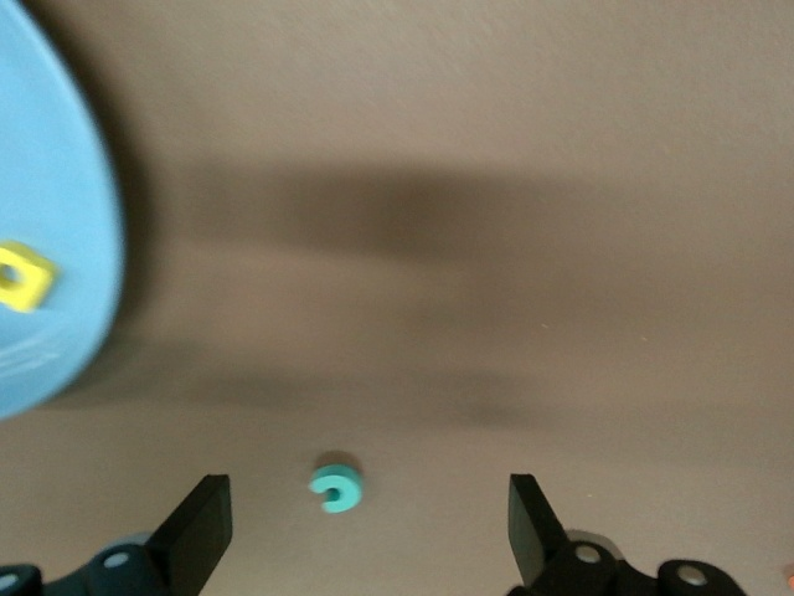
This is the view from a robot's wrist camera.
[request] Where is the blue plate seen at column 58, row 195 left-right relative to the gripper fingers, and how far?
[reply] From here, 0.12 metres left.
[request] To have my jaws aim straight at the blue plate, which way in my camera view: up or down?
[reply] Up, as the camera sees it.
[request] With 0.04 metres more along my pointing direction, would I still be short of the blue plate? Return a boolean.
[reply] false
